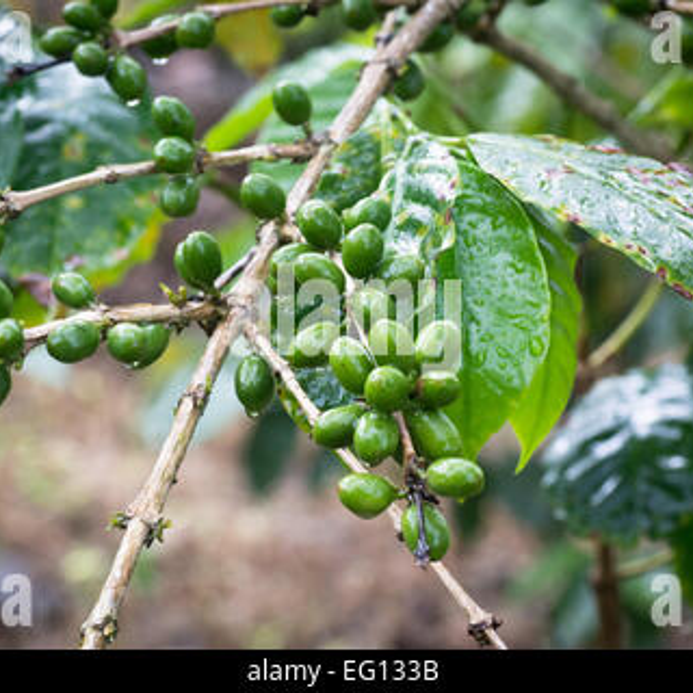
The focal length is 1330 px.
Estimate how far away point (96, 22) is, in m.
0.427
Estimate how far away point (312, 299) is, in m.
0.357
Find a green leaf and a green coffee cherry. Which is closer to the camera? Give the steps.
Green leaf: at (650, 224), depth ≈ 36.2 cm
Green coffee cherry: at (367, 494), depth ≈ 31.7 cm
Depths: 31.7 < 36.2
Closer to the camera: green coffee cherry
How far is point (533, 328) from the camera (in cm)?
36.6
